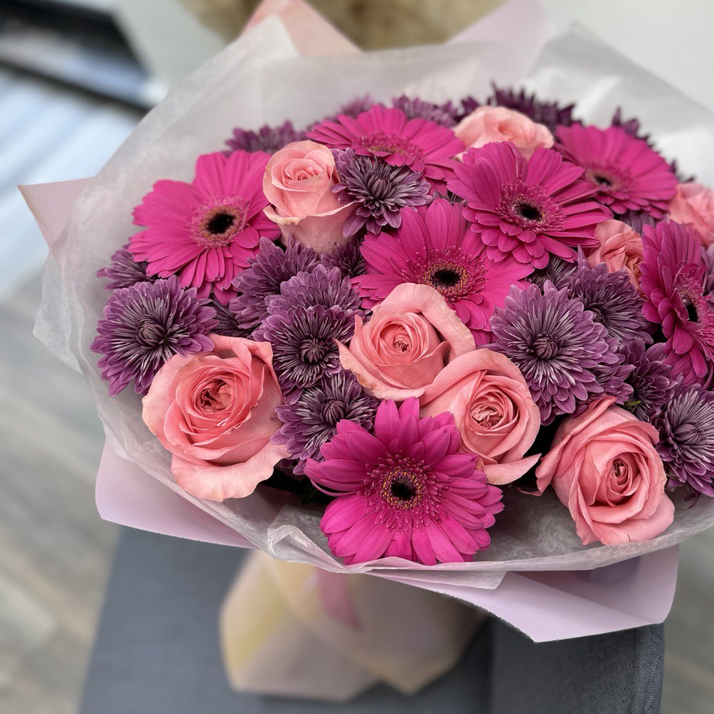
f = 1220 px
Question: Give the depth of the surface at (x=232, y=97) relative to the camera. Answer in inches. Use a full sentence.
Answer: The surface at (x=232, y=97) lies at roughly 29.5 in from the camera.

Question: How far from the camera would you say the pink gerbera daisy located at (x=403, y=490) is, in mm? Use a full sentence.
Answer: In camera coordinates, the pink gerbera daisy located at (x=403, y=490) has a depth of 590 mm.

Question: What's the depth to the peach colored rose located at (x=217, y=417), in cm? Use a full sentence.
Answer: The peach colored rose located at (x=217, y=417) lies at roughly 59.7 cm from the camera.

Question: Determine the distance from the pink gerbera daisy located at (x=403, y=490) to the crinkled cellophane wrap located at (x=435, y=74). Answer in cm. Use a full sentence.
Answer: The crinkled cellophane wrap located at (x=435, y=74) lies at a distance from the pink gerbera daisy located at (x=403, y=490) of about 31.3 cm.

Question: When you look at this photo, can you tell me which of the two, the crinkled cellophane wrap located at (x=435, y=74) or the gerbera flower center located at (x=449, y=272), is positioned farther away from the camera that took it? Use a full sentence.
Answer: From the camera's viewpoint, the farther of the crinkled cellophane wrap located at (x=435, y=74) and the gerbera flower center located at (x=449, y=272) is the crinkled cellophane wrap.

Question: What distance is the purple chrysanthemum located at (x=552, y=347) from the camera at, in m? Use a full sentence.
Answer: The range from the camera to the purple chrysanthemum located at (x=552, y=347) is 0.590 m.

